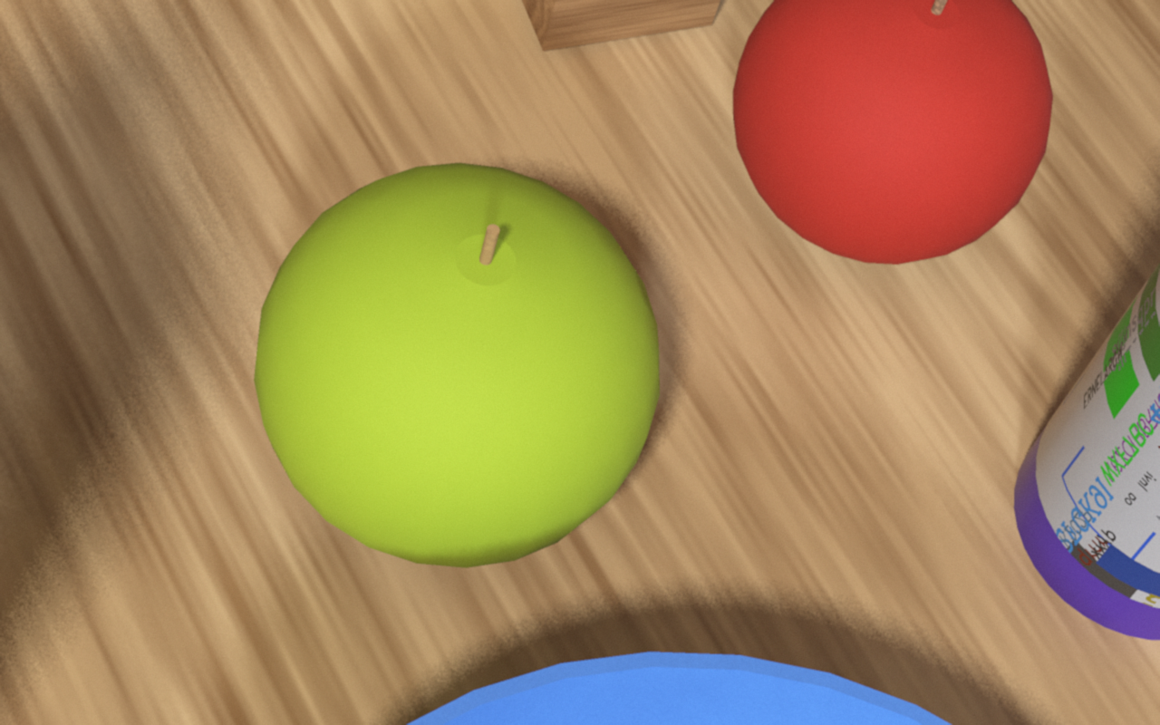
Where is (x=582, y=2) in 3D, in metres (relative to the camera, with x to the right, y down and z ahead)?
(0.001, -0.089, 0.555)

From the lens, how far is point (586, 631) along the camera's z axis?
484 millimetres

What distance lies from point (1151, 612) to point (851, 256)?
0.11 meters

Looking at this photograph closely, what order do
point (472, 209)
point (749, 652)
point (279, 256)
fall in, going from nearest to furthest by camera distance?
1. point (472, 209)
2. point (749, 652)
3. point (279, 256)

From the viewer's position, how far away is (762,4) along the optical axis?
1.939 feet

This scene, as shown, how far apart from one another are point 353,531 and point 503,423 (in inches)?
1.79

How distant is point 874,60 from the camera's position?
1.637ft

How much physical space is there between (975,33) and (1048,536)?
0.11m

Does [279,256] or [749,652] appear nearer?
[749,652]

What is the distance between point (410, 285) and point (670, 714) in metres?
0.10

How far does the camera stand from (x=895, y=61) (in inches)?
19.62

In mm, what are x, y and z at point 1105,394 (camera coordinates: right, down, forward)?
(111, 7, 473)

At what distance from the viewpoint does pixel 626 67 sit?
22.48 inches

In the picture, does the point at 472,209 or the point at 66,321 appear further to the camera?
the point at 66,321

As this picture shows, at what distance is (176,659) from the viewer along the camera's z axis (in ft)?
1.52

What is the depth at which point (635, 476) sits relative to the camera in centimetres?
50.7

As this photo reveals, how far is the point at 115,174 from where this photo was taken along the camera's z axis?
0.53 meters

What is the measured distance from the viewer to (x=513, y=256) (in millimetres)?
438

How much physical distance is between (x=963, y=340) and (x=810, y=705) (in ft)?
0.50

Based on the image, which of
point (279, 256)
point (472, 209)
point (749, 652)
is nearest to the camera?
point (472, 209)

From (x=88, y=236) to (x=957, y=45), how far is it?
0.662 ft

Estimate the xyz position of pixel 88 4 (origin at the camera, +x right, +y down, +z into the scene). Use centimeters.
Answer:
(-12.0, -8.8, 55.0)
